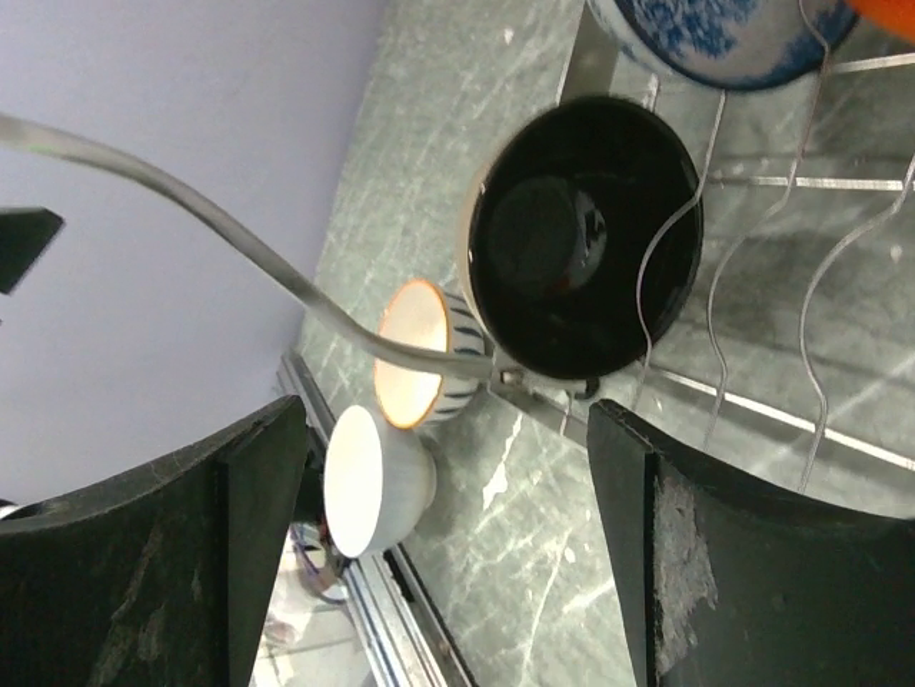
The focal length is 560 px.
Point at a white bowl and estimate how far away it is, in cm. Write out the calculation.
Position in the image: (379, 471)
Edges: (379, 414), (379, 551)
Span in the image = 551 - 414 = 137 px
Physical span ≈ 10.3 cm
Distance from the camera = focal length · physical span / span in the image = 560 · 10.3 / 137 = 42.1 cm
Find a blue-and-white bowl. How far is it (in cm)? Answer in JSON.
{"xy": [725, 43], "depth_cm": 22.8}
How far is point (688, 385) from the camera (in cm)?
28.3
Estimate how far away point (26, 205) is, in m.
0.642
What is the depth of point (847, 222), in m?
0.230
